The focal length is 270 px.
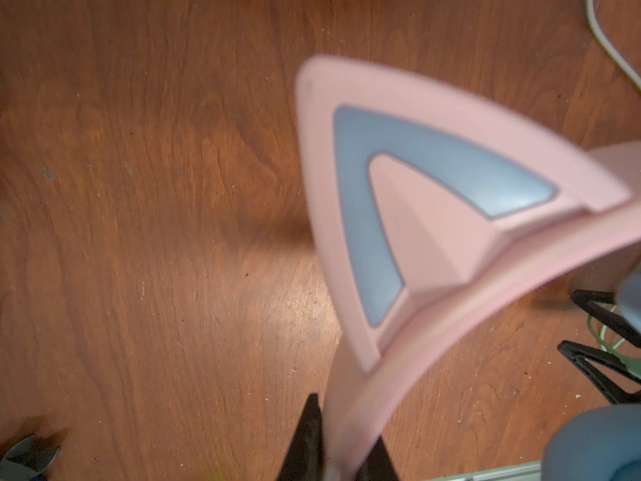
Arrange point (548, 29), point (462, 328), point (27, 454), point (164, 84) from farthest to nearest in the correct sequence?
point (27, 454)
point (548, 29)
point (164, 84)
point (462, 328)

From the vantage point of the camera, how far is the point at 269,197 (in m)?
0.193

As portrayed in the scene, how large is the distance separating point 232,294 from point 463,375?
9.79 inches

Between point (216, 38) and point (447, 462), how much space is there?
1.474 ft

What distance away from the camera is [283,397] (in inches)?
9.60

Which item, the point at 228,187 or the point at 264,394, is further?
the point at 264,394

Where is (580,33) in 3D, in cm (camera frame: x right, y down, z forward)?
(19.5, -14.5, 19.4)

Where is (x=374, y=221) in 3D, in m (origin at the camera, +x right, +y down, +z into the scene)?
(0.012, -0.004, 0.058)

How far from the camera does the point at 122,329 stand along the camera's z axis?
0.204 meters

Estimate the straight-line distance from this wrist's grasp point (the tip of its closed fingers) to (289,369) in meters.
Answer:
0.156

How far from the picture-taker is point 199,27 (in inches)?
6.36

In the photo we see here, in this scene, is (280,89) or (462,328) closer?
(462,328)

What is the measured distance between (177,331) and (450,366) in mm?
256

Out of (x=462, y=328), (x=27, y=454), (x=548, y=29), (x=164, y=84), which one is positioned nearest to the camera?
(x=462, y=328)

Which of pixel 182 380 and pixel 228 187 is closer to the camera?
pixel 228 187

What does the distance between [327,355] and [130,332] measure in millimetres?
153

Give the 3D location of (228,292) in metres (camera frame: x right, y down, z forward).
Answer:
(-0.069, 0.037, 0.209)

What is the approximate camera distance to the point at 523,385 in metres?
0.297

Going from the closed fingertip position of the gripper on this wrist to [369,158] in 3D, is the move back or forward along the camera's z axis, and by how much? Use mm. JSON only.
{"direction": "back", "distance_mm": 37}

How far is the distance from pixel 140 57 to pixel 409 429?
0.374m

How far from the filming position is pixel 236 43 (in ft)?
0.544

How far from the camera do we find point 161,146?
175mm

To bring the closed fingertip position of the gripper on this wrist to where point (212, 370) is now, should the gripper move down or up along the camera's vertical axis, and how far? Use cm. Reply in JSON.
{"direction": "down", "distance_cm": 4.7}

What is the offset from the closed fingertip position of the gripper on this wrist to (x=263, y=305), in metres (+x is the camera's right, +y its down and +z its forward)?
(-0.050, -0.005, 0.123)

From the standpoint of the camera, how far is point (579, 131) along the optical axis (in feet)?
0.708

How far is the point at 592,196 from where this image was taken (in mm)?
46

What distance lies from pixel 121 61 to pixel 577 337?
0.471m
